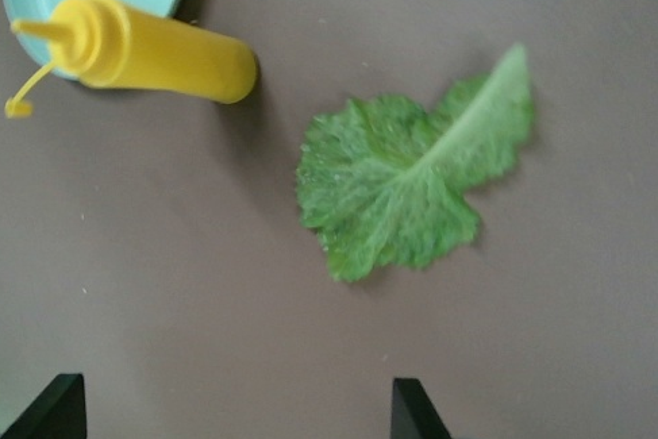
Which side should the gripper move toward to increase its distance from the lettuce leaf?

left

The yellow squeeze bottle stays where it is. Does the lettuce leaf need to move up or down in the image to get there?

up

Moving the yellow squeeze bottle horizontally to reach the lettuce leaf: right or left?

right

